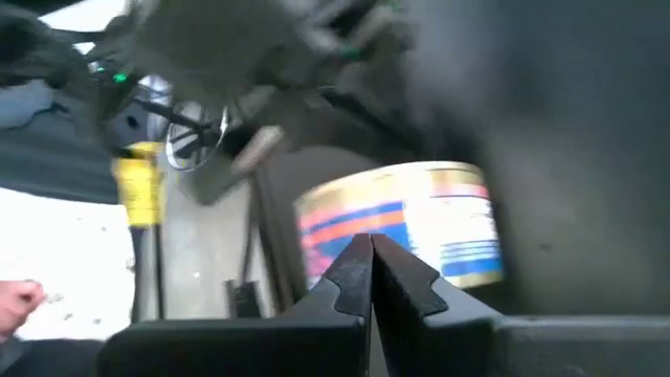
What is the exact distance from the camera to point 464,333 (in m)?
0.044

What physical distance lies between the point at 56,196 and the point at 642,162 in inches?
84.96

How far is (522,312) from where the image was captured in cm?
15.9

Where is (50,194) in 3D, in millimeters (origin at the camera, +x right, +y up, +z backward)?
(-1420, -30, -1633)

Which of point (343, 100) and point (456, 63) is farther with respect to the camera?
point (456, 63)

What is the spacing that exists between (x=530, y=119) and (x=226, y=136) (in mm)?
158

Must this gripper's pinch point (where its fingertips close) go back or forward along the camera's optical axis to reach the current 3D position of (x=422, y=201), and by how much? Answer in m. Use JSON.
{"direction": "forward", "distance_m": 0.029}

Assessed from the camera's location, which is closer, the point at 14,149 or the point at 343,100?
the point at 343,100

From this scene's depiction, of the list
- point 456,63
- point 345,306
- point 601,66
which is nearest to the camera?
point 345,306

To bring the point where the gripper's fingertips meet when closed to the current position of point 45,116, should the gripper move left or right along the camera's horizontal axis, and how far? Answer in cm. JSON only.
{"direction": "left", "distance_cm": 123.1}

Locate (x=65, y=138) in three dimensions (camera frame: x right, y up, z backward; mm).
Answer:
(-1330, 238, -1612)

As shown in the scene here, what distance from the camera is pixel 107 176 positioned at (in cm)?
181.0

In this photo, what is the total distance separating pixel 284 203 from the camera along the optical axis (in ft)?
0.873

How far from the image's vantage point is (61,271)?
60.95 inches

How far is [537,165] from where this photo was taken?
17.2 centimetres

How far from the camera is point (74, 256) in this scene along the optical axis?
1.608 m

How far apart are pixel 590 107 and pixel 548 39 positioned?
48mm

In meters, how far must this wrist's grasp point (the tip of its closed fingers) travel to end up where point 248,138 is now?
0.087

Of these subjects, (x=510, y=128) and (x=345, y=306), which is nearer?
(x=345, y=306)

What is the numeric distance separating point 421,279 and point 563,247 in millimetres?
121

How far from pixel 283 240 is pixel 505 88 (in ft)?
0.589

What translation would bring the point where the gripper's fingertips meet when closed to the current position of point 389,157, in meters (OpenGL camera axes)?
(0.012, 0.033, -0.051)

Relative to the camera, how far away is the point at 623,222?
147mm

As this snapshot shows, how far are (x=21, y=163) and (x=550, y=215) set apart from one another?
6.799 ft

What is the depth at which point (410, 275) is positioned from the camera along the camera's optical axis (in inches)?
2.91

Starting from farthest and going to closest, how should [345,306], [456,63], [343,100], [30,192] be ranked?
[30,192], [456,63], [343,100], [345,306]

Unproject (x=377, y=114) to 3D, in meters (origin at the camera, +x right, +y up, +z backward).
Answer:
(0.016, 0.032, -0.148)
